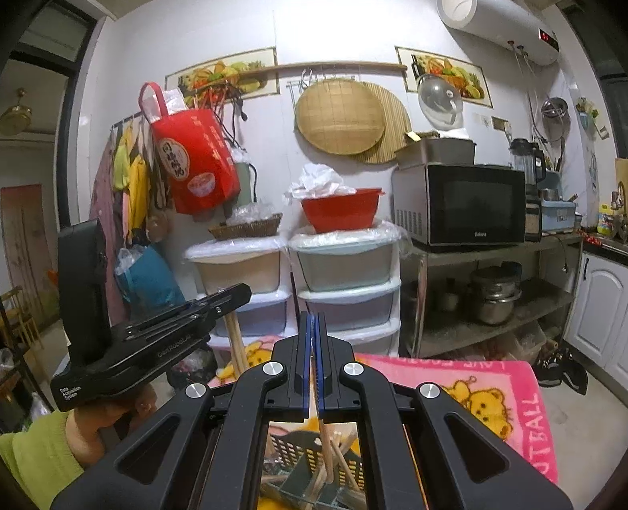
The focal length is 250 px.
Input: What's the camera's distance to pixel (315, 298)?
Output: 74.7 centimetres
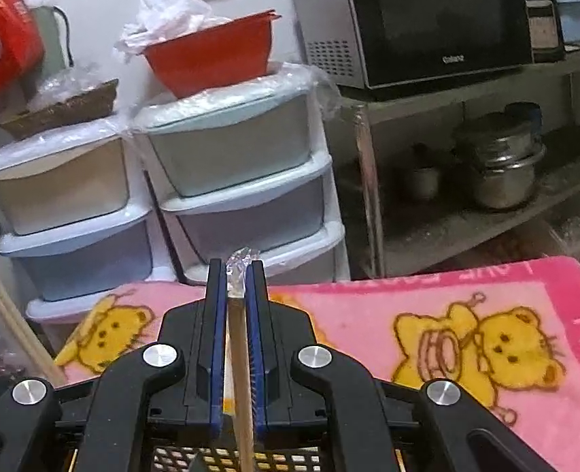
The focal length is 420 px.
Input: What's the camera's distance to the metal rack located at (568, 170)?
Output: 108.1 centimetres
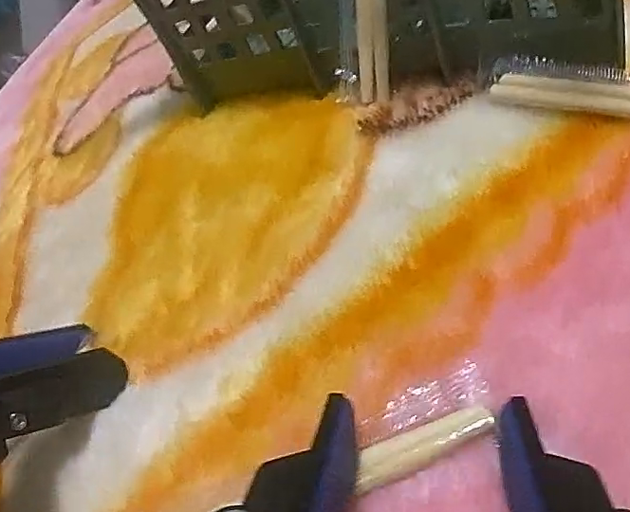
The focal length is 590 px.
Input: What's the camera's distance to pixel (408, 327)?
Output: 14.0 centimetres
